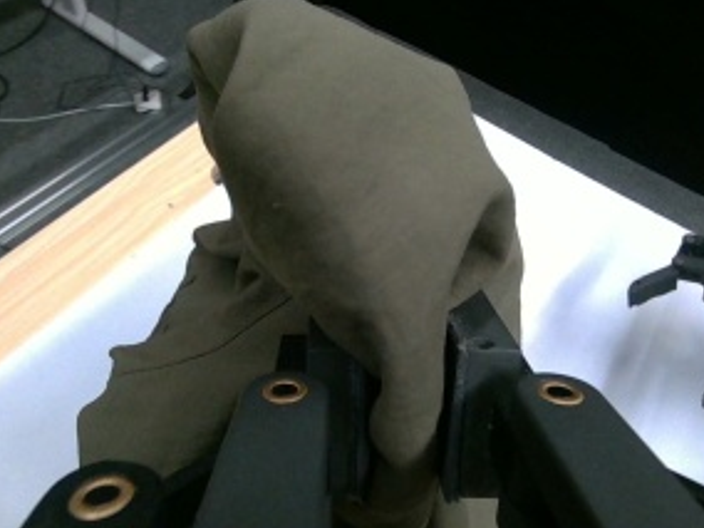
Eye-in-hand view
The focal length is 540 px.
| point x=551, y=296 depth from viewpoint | 53 centimetres |
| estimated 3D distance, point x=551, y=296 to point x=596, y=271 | 6 centimetres |
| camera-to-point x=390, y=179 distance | 8 centimetres |
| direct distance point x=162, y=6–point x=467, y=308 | 203 centimetres |
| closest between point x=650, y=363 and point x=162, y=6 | Point x=650, y=363 |
